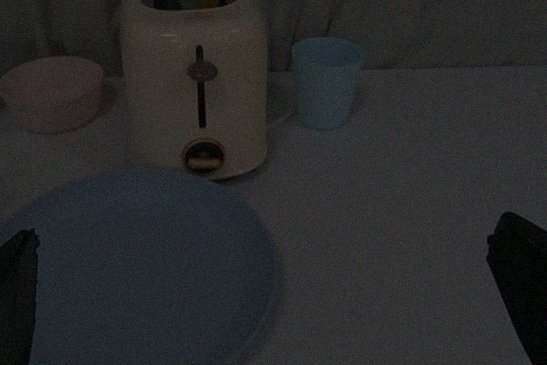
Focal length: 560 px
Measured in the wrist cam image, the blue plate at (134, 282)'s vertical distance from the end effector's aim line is 26 centimetres down.
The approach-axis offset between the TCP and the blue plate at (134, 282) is 23 centimetres.
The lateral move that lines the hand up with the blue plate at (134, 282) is 6 centimetres left.
